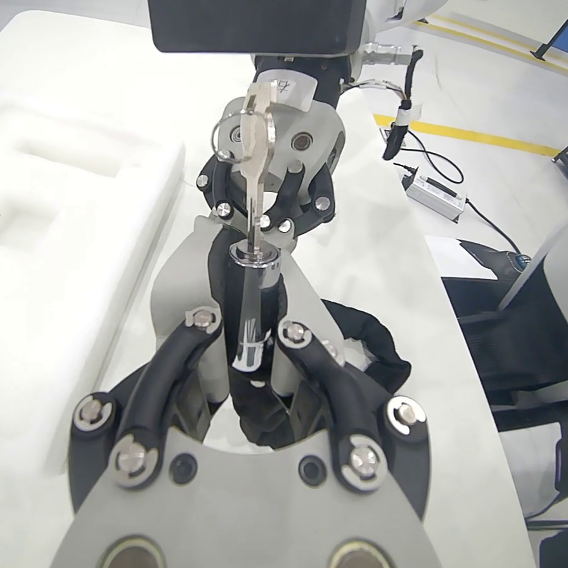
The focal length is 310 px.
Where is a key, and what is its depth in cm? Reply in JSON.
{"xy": [257, 130], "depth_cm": 9.7}
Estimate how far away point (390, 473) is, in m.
0.060
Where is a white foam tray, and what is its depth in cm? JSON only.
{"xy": [4, 251], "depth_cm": 22.4}
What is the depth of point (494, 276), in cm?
69.8
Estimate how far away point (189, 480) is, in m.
0.058
